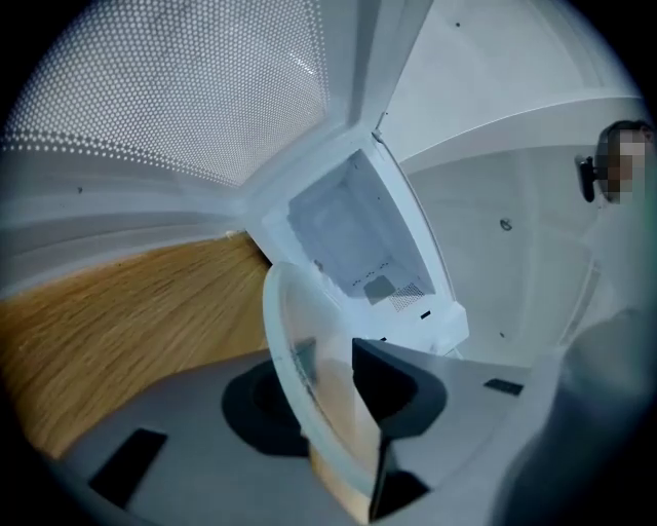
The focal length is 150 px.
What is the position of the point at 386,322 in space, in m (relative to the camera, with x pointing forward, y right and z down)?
(0.274, 0.109, 0.110)

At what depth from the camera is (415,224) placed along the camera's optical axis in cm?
20.9

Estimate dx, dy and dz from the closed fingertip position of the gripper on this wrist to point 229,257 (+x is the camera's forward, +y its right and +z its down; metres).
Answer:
(0.068, -0.135, -0.062)

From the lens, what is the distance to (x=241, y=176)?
4.63 inches

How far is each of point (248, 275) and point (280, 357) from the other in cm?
15.5

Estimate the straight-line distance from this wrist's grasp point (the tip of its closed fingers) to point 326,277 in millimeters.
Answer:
273

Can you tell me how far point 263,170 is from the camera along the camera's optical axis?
12.9 cm

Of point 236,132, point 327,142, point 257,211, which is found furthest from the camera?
point 257,211

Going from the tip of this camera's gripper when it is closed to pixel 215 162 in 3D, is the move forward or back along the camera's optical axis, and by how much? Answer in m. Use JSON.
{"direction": "back", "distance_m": 0.025}

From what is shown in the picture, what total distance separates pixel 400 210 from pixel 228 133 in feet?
0.700

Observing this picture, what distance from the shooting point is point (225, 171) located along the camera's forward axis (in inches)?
3.90

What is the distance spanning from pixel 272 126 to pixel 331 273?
0.361 meters

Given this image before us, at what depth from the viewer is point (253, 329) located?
15.8cm

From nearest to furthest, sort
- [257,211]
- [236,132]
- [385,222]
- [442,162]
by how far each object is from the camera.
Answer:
[236,132] → [257,211] → [385,222] → [442,162]

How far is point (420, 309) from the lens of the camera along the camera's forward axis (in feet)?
0.845

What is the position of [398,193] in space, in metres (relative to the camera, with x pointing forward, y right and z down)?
(0.195, 0.097, -0.099)

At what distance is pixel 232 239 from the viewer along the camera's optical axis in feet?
0.653

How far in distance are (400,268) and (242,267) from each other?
0.362 metres

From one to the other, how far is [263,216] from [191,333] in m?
0.169

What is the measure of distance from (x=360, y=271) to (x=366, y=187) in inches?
10.34

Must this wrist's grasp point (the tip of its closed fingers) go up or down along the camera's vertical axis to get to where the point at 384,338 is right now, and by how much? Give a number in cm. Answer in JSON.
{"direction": "down", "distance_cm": 9.2}

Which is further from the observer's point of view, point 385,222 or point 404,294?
point 385,222

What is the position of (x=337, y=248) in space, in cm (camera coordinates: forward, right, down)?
(46.7, 2.5, -4.9)

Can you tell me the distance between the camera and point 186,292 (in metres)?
0.105

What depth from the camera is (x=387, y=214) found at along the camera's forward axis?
0.326 meters

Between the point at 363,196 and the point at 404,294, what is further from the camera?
the point at 363,196

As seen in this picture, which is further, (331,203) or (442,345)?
(331,203)
